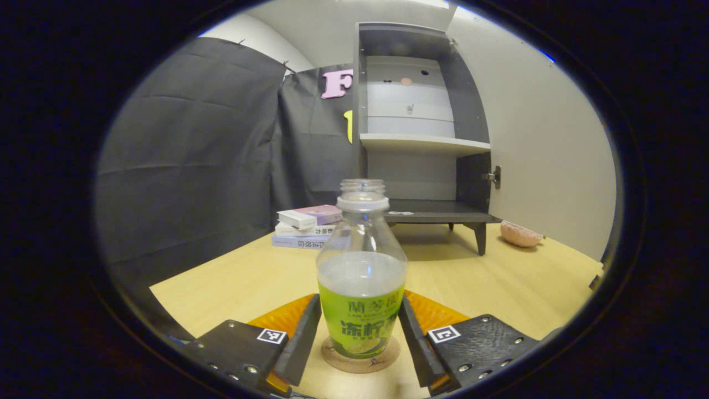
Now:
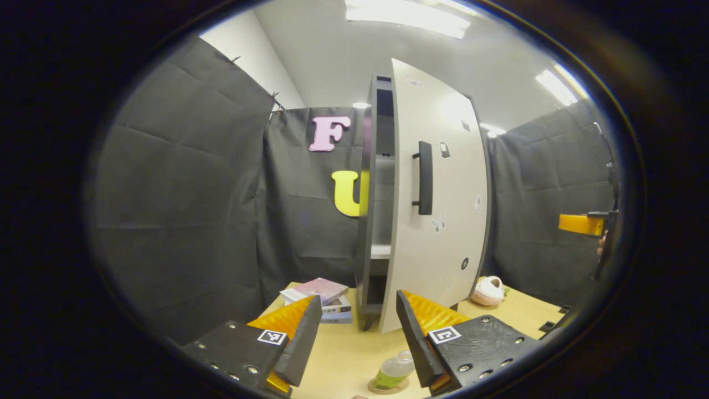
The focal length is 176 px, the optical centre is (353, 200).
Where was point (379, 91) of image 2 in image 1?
[363, 27]
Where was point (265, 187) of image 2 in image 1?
[280, 132]
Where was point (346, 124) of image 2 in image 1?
[352, 74]
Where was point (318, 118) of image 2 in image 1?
[327, 73]
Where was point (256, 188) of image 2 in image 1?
[272, 134]
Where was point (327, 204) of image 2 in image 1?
[340, 139]
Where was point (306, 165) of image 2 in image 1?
[319, 109]
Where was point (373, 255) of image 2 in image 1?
[361, 137]
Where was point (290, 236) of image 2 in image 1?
[305, 175]
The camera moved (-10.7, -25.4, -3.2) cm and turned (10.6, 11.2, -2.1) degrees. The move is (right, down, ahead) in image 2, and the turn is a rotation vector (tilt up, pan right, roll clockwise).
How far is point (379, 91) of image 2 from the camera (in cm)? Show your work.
Same point in image 1: (363, 27)
Lens distortion: too large to triangulate
Depth by eye ≈ 51.5 cm
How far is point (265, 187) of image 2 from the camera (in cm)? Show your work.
Same point in image 1: (280, 132)
Lens distortion: too large to triangulate
Depth by eye ≈ 107.5 cm
